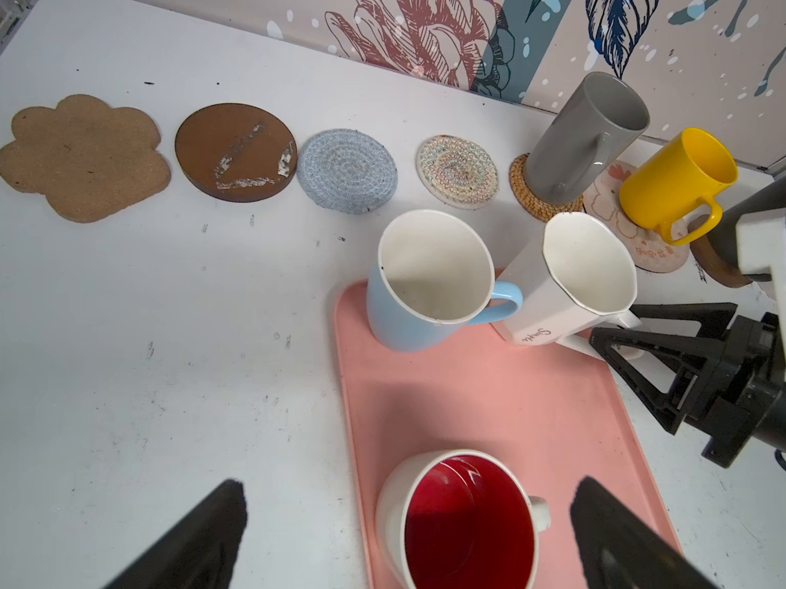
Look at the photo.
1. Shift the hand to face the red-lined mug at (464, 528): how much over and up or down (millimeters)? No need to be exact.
Needs 46 millimeters right and 177 millimeters down to point at the red-lined mug at (464, 528).
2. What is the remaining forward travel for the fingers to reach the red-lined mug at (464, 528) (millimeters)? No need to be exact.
Looks like 99 millimeters.
